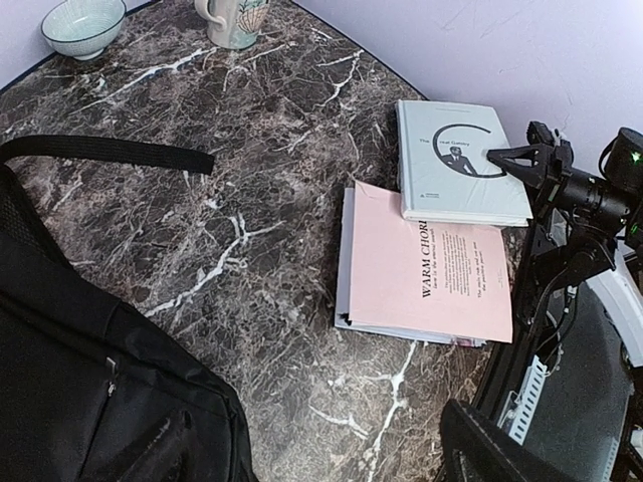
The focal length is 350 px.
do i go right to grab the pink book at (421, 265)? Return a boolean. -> true
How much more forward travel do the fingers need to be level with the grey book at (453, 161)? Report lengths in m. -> 0.331m
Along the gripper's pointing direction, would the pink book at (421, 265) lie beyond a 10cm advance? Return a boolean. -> true
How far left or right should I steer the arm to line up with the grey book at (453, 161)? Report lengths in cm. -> 16.6cm to the right
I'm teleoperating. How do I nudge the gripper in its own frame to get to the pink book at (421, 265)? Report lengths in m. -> 0.108m to the right, 0.074m down, 0.242m forward
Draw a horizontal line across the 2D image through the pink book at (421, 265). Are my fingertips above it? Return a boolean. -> false
